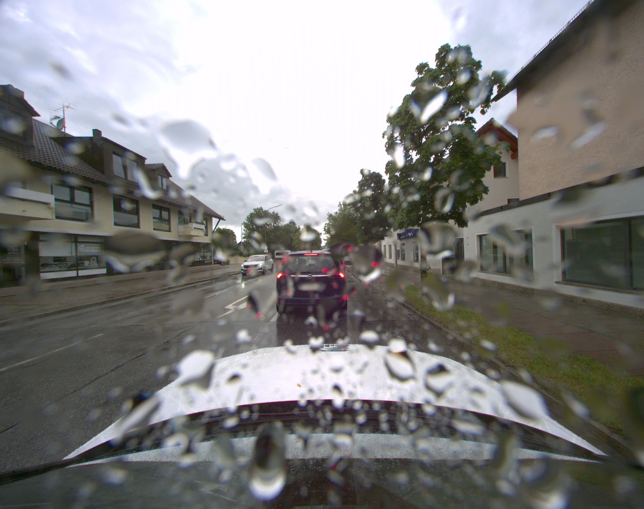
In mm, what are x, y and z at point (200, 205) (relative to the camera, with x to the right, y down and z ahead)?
(-14960, -5545, 28700)

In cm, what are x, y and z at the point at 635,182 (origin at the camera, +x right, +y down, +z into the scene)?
(625, -142, 488)

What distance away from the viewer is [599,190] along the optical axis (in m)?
5.54

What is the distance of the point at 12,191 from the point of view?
33.3 ft

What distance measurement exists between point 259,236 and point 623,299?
147 feet

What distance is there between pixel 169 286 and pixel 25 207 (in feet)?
21.6

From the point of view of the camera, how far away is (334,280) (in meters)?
5.62

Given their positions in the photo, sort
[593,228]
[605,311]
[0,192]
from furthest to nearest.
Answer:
[0,192]
[593,228]
[605,311]

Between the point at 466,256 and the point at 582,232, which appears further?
the point at 466,256

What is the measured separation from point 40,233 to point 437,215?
1846cm

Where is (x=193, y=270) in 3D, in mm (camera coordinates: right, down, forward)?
(-12607, 1640, 22824)

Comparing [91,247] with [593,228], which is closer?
[593,228]

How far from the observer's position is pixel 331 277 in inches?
222

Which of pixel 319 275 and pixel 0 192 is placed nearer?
pixel 319 275

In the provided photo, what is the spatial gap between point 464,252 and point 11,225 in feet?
69.5

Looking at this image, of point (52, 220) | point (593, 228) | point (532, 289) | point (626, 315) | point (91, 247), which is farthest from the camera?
point (91, 247)

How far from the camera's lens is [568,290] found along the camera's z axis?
251 inches

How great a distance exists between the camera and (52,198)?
1160cm

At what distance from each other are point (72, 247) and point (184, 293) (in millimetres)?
9284

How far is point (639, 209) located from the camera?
190 inches

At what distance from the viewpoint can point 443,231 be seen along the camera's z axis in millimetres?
15715

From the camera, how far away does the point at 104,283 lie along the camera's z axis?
13955 mm

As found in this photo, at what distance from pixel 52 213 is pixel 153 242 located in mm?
6849
